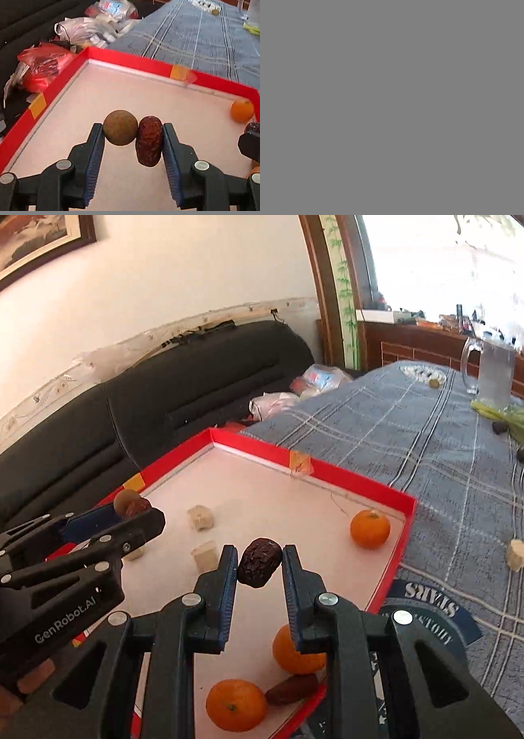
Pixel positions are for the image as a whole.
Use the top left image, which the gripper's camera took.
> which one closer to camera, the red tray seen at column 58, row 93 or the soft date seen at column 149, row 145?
the soft date
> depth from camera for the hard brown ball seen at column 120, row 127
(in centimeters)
11.0 centimeters
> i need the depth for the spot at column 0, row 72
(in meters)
0.649 meters
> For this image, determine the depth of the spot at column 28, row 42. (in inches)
29.5 inches
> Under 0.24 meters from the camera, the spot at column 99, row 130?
yes
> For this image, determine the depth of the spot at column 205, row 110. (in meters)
0.233 meters
